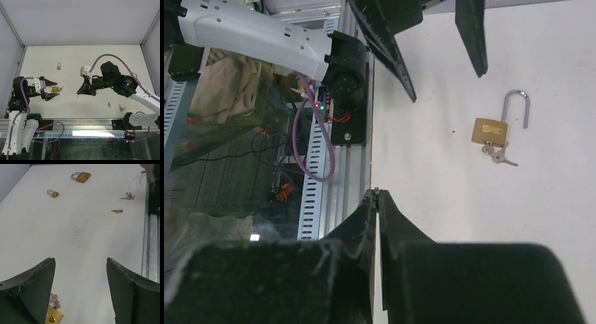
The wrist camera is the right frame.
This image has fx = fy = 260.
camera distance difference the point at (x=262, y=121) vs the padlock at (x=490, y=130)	15.7 in
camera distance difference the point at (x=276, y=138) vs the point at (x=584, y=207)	24.7 in
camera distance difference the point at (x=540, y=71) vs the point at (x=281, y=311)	19.2 in
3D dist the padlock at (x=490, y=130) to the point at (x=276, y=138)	33.2 in
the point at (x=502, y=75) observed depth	20.6 in
